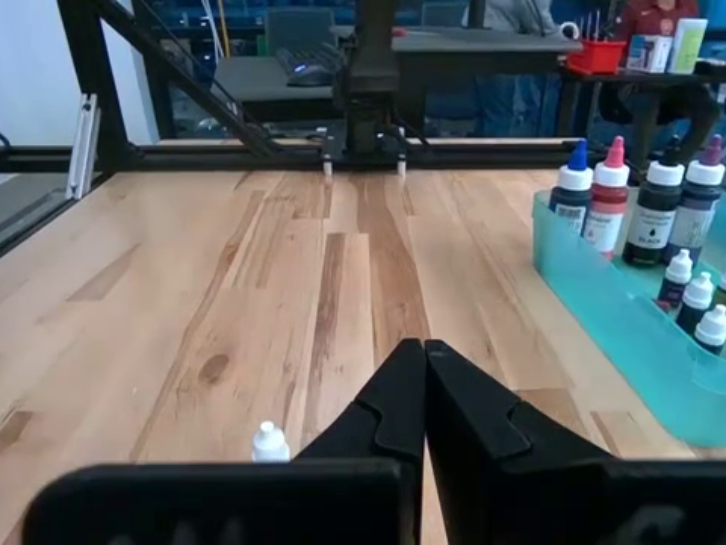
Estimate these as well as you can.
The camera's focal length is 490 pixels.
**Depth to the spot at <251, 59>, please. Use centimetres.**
139.0 cm

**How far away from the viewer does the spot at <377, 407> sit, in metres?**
0.072 m

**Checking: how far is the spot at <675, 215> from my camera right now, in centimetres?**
43.2 cm

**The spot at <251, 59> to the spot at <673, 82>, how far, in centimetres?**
177.2 cm

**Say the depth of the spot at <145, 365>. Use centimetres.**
34.4 cm

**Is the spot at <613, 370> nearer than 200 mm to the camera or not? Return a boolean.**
false

